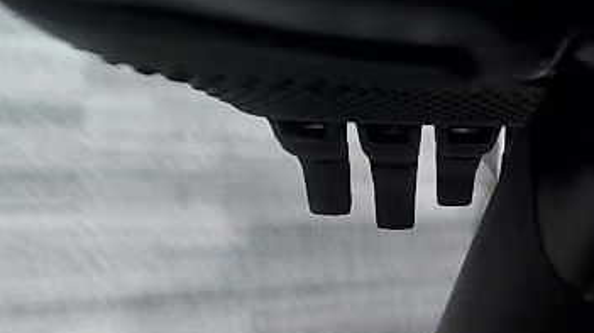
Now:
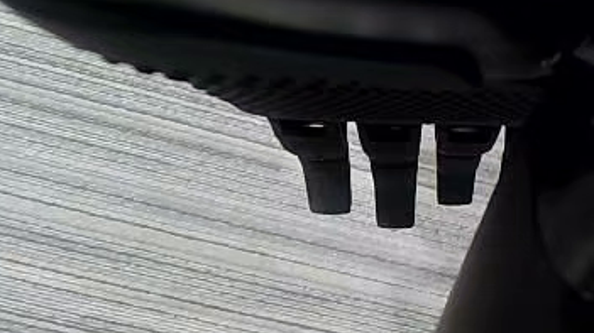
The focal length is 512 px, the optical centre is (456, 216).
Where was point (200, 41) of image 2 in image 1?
on the gripper
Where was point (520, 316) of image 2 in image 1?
on the gripper
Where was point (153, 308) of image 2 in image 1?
out of view
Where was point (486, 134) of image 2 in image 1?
on the gripper
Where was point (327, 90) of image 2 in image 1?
on the gripper
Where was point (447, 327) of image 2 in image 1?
on the gripper
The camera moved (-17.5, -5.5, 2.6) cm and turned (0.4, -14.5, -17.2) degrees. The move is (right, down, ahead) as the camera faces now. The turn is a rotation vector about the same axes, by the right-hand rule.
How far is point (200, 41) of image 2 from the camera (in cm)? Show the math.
Match in image 1: it moves with the camera, so can't triangulate
Depth by eye ≈ 5.9 cm
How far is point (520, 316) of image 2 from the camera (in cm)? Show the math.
Match in image 1: it moves with the camera, so can't triangulate
Depth by eye ≈ 7.3 cm
